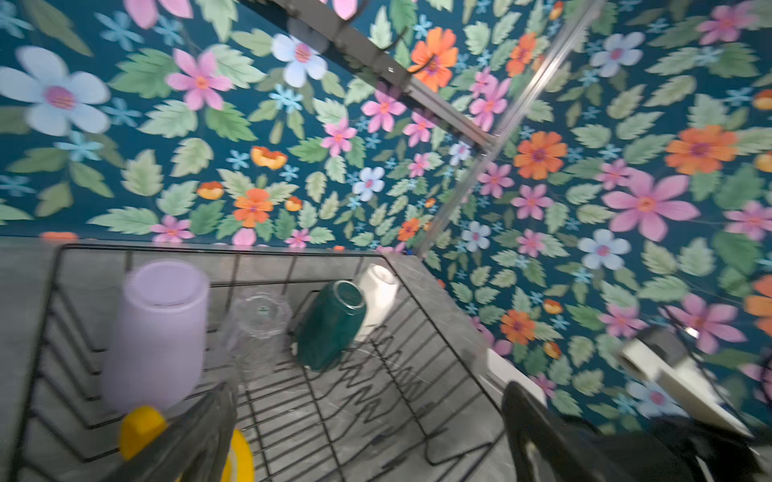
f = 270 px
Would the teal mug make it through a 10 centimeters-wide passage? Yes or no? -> yes
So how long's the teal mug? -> Roughly 12.5 centimeters.
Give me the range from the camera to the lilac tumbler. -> It's roughly 23.3 centimeters from the lens.
